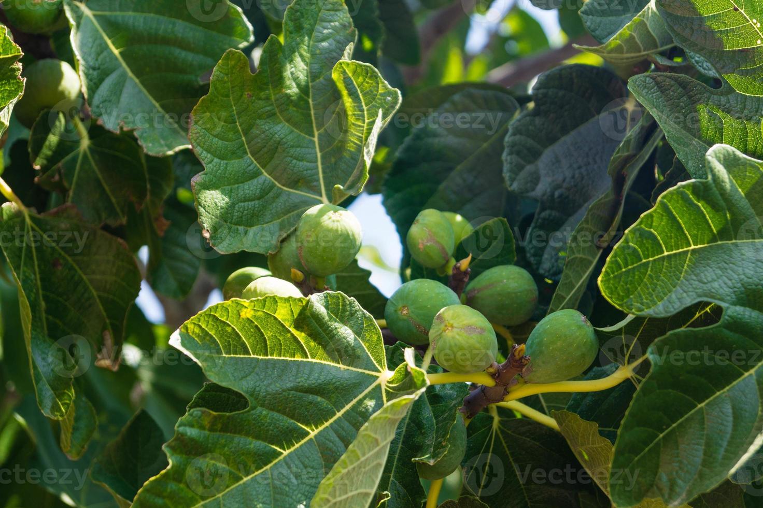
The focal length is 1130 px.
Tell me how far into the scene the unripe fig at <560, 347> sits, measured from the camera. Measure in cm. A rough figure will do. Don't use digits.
fifty-one centimetres
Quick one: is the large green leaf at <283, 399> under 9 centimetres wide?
no
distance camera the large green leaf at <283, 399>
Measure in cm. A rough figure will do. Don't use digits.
fifty-one centimetres
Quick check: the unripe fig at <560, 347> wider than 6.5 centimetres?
no
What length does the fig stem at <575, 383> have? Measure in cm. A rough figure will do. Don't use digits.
seven centimetres
